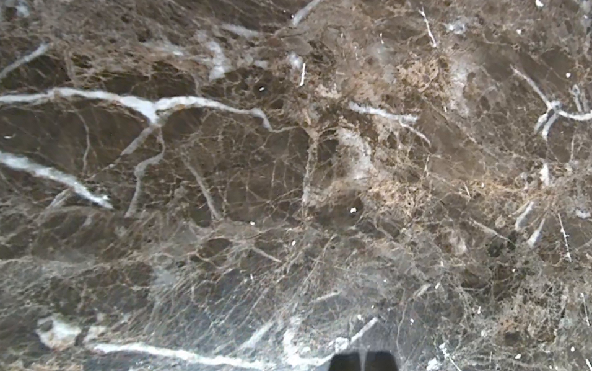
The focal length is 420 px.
Along the camera's viewing axis, the spot at pixel column 426, row 220 is 25.9 centimetres out.
From the spot at pixel column 465, row 357 to the spot at pixel column 230, row 359 it is 14.7 centimetres.
In this image, the depth of the spot at pixel column 49, row 283 is roughly 21.2 centimetres.
